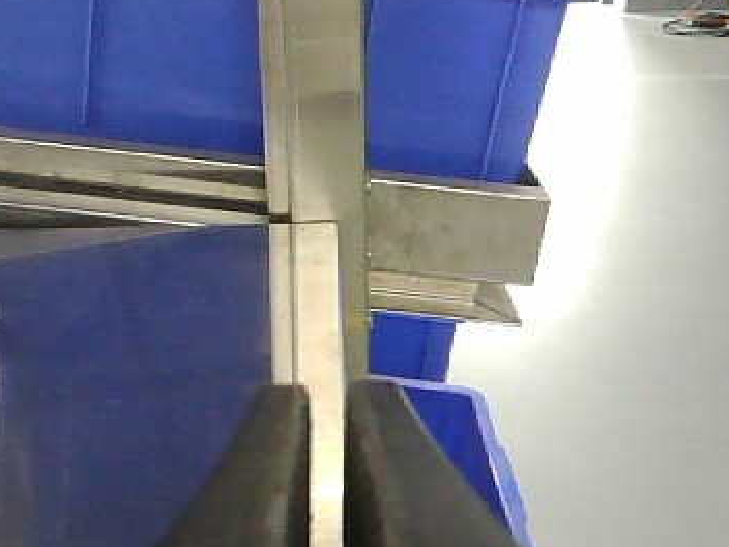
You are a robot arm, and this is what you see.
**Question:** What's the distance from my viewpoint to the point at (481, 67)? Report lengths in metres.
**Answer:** Around 0.723 metres.

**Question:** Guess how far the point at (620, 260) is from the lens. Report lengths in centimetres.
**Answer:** Its depth is about 252.9 centimetres.

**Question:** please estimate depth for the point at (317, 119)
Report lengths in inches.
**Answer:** Approximately 24.9 inches.

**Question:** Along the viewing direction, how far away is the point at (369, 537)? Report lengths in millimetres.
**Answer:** Depth: 92 millimetres.

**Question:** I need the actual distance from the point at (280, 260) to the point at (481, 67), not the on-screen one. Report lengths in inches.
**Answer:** Straight line: 9.0 inches.

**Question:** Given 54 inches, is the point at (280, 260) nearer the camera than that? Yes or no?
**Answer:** Yes.

